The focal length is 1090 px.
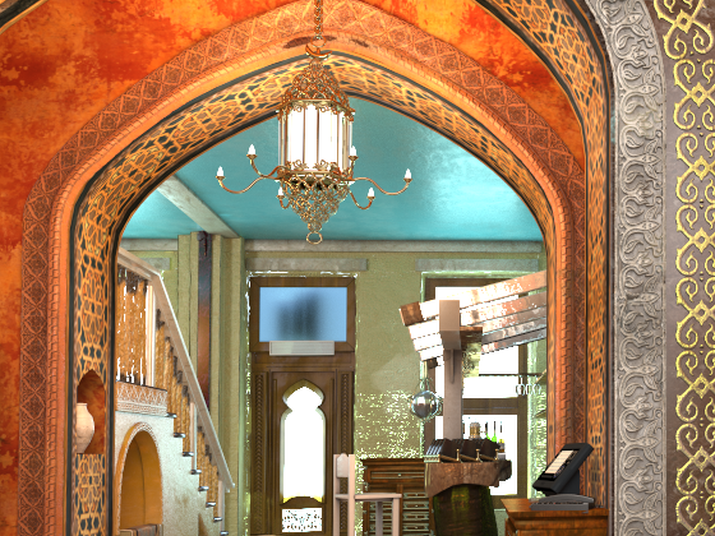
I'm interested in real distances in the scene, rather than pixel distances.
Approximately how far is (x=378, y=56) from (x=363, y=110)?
1.80 meters

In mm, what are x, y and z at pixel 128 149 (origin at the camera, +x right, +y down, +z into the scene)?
(-1679, -844, 8890)

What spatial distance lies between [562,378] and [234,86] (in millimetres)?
3365

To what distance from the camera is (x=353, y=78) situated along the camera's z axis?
928cm

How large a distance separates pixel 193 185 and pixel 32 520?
19.1ft

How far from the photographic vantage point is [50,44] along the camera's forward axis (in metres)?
8.86

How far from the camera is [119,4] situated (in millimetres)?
8749

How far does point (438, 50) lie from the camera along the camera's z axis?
8538 mm

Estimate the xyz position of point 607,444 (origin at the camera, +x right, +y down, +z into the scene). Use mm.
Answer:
(1159, 815, 4949)

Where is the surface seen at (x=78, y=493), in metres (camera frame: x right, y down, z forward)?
(-2.04, 1.71, 8.63)

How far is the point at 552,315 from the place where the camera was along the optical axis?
8638mm

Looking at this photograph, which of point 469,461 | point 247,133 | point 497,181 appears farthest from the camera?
point 497,181

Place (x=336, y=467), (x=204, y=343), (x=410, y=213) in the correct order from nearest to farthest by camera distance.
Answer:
1. (x=336, y=467)
2. (x=410, y=213)
3. (x=204, y=343)

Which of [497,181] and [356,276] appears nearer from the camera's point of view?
[497,181]

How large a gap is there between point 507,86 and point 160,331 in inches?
184

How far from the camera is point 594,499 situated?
502 cm

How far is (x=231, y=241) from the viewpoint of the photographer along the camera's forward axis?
16.2 meters

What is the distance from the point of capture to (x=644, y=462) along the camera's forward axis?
4740mm

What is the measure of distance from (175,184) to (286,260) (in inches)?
135

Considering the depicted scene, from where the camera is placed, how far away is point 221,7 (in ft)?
28.4

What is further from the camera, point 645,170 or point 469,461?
point 469,461

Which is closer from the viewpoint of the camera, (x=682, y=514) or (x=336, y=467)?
(x=682, y=514)

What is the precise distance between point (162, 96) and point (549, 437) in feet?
12.9
